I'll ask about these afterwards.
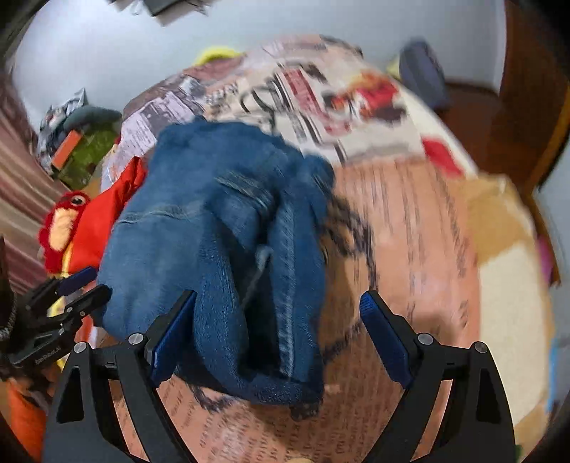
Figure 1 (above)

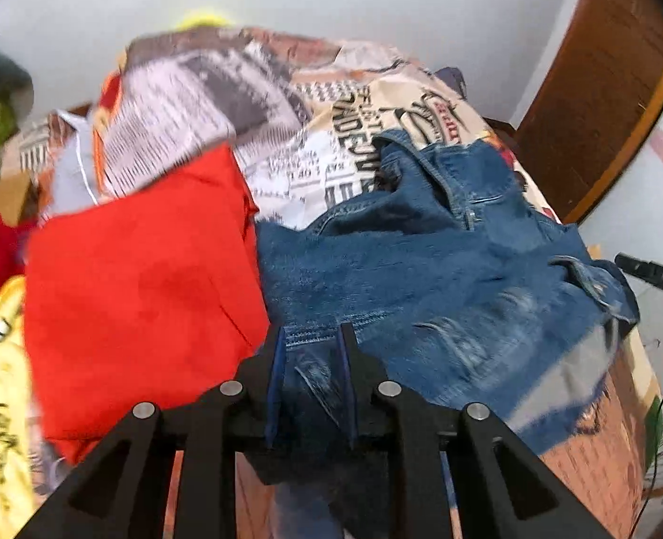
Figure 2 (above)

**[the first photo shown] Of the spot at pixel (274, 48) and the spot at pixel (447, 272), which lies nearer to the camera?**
spot at pixel (447, 272)

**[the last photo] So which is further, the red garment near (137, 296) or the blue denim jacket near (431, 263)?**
blue denim jacket

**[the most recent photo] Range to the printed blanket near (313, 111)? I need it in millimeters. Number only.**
391

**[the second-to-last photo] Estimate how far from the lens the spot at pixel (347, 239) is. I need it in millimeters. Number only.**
208

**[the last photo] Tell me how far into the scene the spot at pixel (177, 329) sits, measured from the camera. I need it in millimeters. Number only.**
188

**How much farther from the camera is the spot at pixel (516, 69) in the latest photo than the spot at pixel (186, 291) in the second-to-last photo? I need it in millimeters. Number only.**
1190

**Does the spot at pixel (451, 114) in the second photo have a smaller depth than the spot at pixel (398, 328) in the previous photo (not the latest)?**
No.

